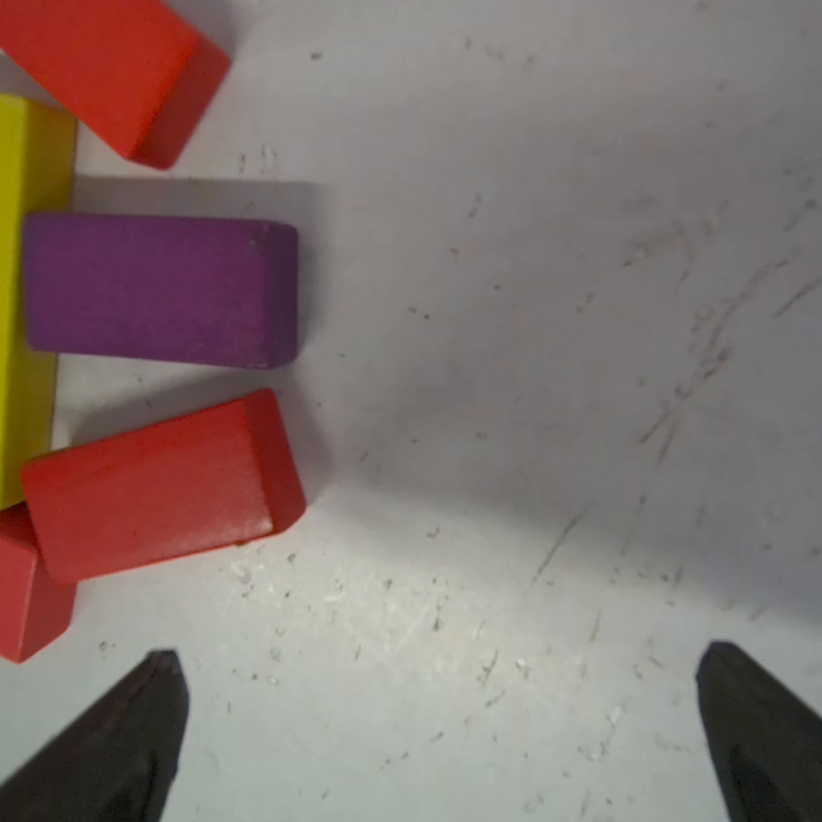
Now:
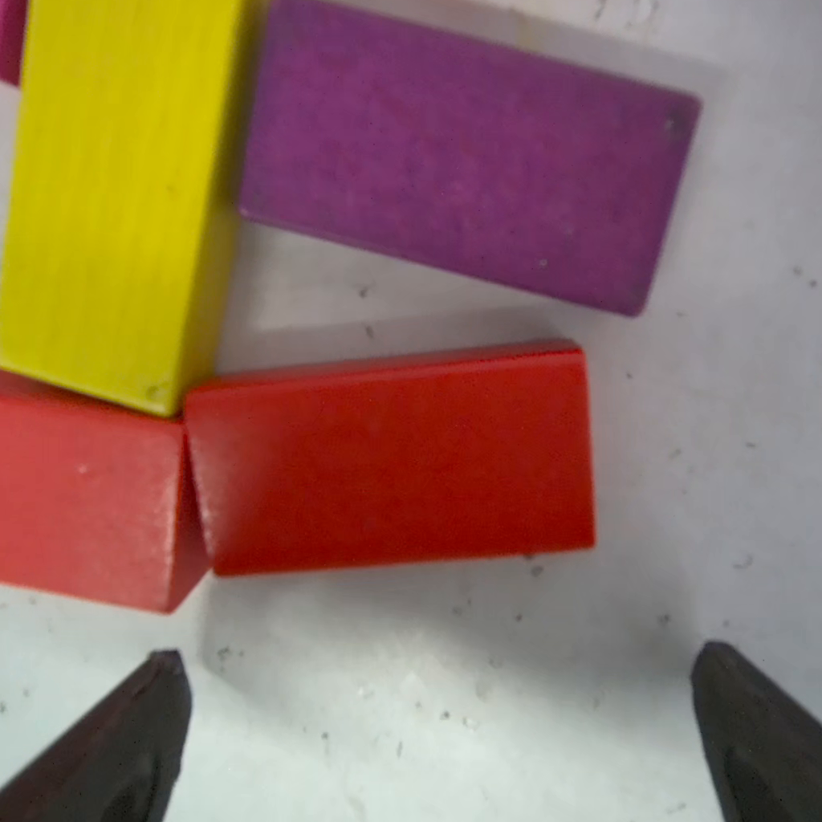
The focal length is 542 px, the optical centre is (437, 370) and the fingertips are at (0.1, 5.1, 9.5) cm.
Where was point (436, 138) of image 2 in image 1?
[123, 281]
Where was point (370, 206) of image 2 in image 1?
[96, 330]
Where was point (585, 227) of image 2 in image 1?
[219, 317]
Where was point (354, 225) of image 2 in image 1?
[90, 342]
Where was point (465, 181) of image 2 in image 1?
[144, 303]
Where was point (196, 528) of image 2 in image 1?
[43, 566]
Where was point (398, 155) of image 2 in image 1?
[105, 296]
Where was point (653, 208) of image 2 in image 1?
[258, 296]
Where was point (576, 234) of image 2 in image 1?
[215, 323]
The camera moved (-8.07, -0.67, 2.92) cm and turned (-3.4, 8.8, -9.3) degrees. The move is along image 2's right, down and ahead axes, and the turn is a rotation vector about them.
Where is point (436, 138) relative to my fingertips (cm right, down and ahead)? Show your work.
Match in image 1: (123, 281)
Lens distortion: small
Corrected for the turn = (123, 281) rotated by (3.4, -8.8, 9.3) degrees = (19, 172)
Parallax in x = 19 - 436 = -417 px
Pixels from centre = 19 - 437 = -418 px
Depth = (focal length · move right - pixels from centre · move ahead) / parallax = (542 · (-8.07) - (-418) · 2.92) / (-417) = (-4373.94 - (-1220.56)) / (-417) = -3153.38 / (-417) = 7.6 cm
Right of the camera ≈ 0.0 cm
Down from the camera ≈ -3.0 cm
From the fingertips = (right, down, depth) - fingertips = (0.0, -3.0, 7.6) - (0.1, 5.1, 9.5) = (-0.1, -8.1, -1.9) cm
Between the fingers? no
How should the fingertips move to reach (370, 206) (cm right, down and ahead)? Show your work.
Match in image 1: (96, 330)
Lens distortion: small
Corrected for the turn = (96, 330) rotated by (3.4, -8.8, 9.3) degrees = (-22, 221)
Parallax in x = -22 - 370 = -392 px
Pixels from centre = -22 - 437 = -459 px
Depth = (focal length · move right - pixels from centre · move ahead) / parallax = (542 · (-8.07) - (-459) · 2.92) / (-392) = (-4373.94 - (-1340.28)) / (-392) = -3033.66 / (-392) = 7.7 cm
Right of the camera = (x - centre x) · depth / focal length = (370 - 437) · 7.7 / 542 = -1.0 cm
Down from the camera = (y - centre y) · depth / focal length = (206 - 370) · 7.7 / 542 = -2.3 cm
From the fingertips = (right, down, depth) - fingertips = (-1.0, -2.3, 7.7) - (0.1, 5.1, 9.5) = (-1.1, -7.4, -1.8) cm
Between the fingers? no
